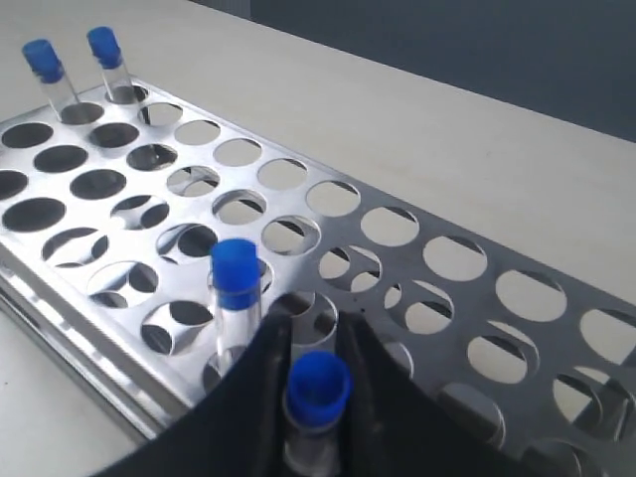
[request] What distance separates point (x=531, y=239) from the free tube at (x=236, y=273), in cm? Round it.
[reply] 25 centimetres.
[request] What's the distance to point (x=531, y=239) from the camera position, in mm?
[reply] 312 millimetres.
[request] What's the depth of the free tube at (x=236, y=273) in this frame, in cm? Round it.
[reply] 12 centimetres.
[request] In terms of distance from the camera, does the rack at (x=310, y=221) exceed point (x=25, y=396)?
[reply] Nope.
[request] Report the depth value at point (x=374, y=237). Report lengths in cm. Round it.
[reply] 31 centimetres.
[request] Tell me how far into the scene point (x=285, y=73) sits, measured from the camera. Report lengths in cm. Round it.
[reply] 50 centimetres.
